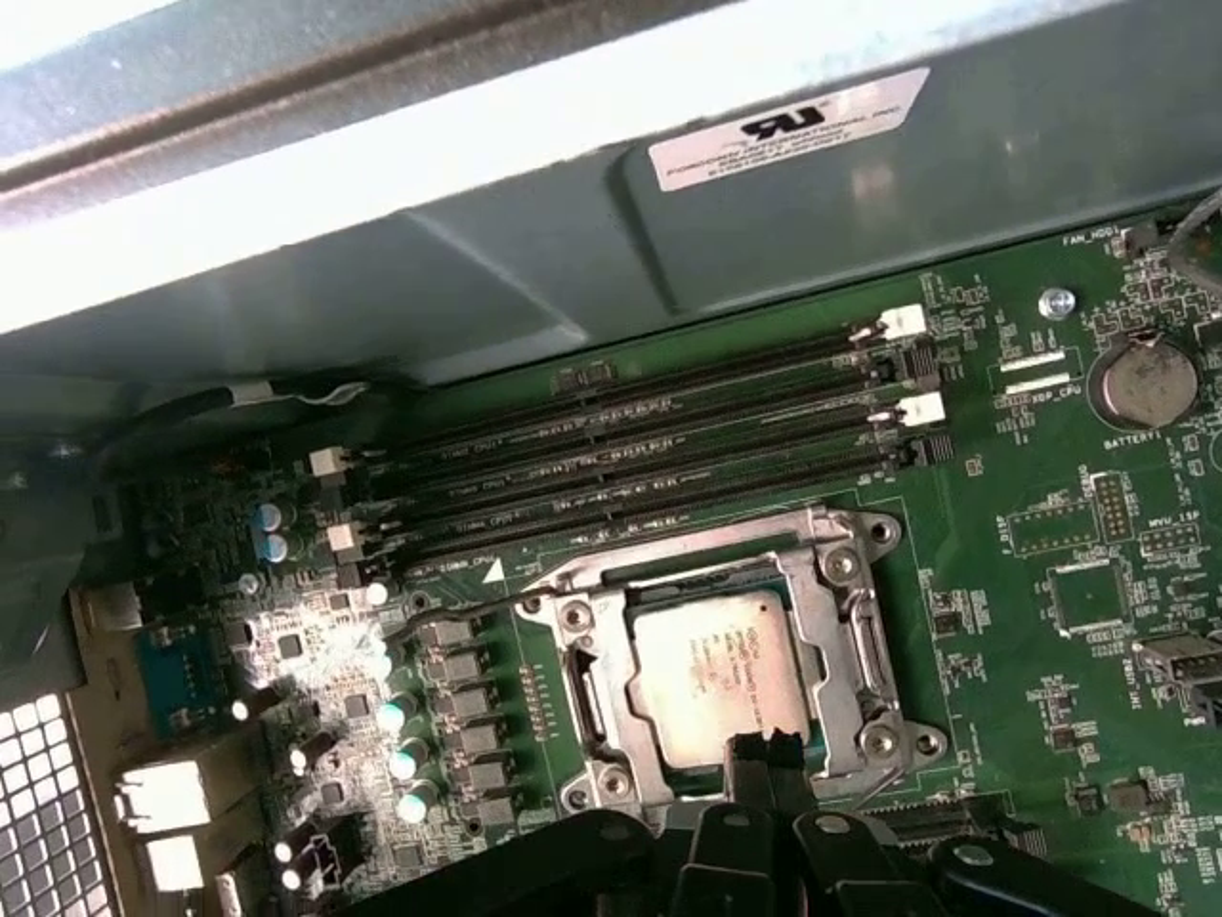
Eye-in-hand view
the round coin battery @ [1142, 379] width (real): 0.9 in
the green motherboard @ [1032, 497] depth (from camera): 7.3 in
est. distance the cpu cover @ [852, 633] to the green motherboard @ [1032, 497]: 2.2 in
